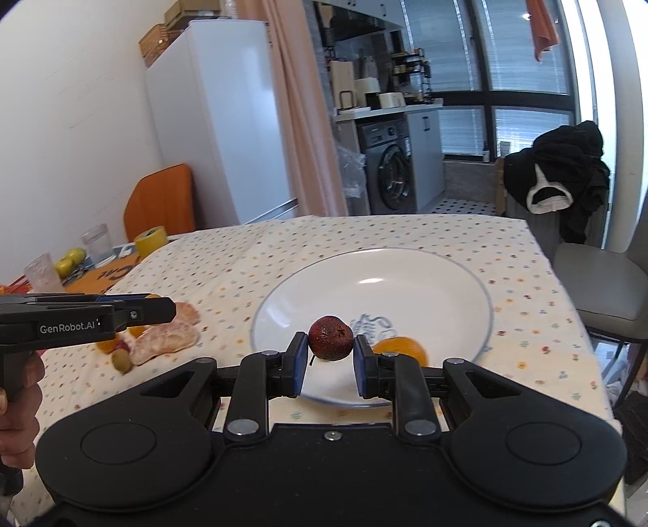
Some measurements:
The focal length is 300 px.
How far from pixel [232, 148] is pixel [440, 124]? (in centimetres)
Approx. 214.8 cm.
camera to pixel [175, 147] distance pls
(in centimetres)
Approx. 113.3 cm.
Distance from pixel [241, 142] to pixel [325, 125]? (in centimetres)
Approx. 41.5 cm.
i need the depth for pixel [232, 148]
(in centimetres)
Approx. 101.6 cm.
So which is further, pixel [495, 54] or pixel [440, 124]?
Pixel [440, 124].
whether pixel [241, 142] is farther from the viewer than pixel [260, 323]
Yes.
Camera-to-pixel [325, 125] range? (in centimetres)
Approx. 125.5 cm.
